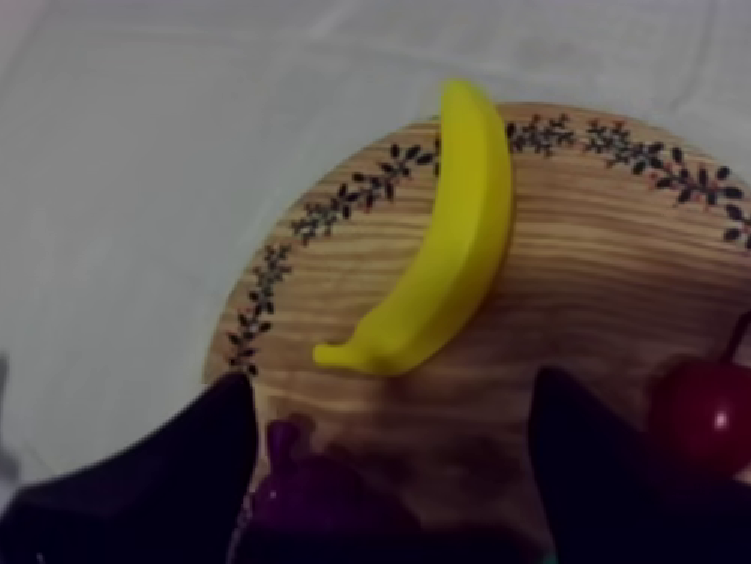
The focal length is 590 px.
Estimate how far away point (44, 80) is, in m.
0.494
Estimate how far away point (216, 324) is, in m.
0.305
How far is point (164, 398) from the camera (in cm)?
31.9
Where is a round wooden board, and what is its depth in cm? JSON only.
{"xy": [601, 255], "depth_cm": 23.7}
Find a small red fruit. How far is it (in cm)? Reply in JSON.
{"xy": [712, 411], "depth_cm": 17.5}
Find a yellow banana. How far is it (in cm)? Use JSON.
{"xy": [442, 255], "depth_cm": 23.4}
